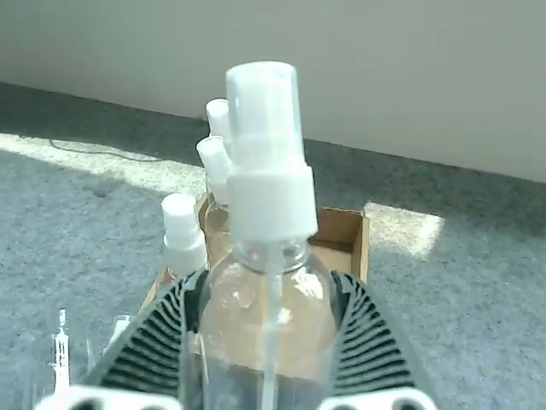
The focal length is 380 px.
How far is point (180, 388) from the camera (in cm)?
8.0
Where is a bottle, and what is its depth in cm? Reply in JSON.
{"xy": [270, 266], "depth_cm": 10.0}
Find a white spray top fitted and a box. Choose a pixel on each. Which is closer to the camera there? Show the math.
White spray top fitted: at (270, 183), depth ≈ 9.5 cm
Box: at (339, 243), depth ≈ 36.4 cm
Compare the depths: 9.5 < 36.4
Closer: white spray top fitted
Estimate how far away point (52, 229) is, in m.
0.372
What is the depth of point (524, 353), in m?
0.294
